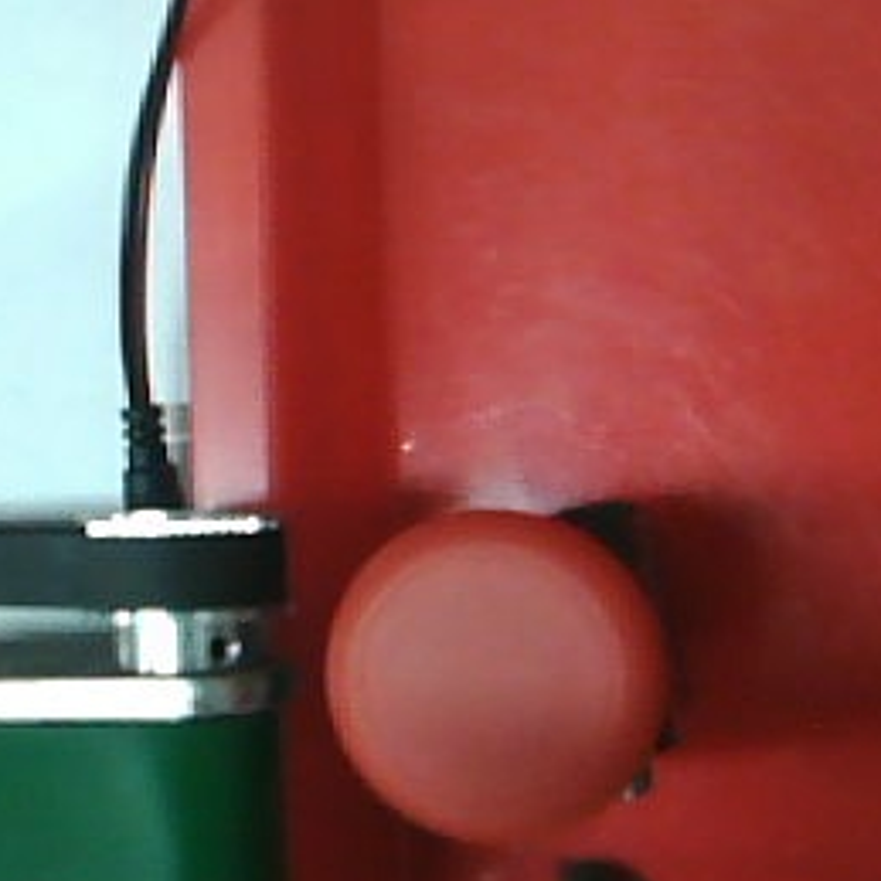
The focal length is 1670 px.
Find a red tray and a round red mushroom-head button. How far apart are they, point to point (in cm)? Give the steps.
Red tray: at (855, 175), depth ≈ 24.3 cm
Round red mushroom-head button: at (498, 658), depth ≈ 18.3 cm
Gap across the image ≈ 8.8 cm
Depth gap = 24.3 − 18.3 = 6.0 cm
Straight-line distance = √(gap across the image² + depth gap²) = √(8.8² + 6.0²) = 10.7 cm
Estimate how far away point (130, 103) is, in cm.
27.8
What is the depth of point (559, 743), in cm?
18.2
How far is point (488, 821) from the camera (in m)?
0.186
